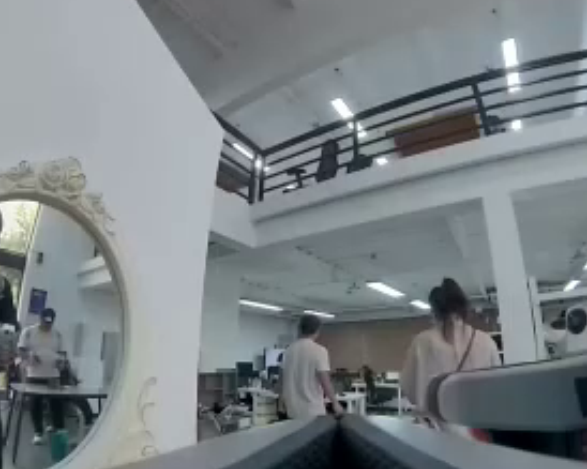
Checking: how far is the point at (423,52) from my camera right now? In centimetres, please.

Approx. 381 centimeters.

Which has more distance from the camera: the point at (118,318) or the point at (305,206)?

The point at (305,206).

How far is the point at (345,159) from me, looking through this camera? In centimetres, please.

Approx. 361 centimeters.

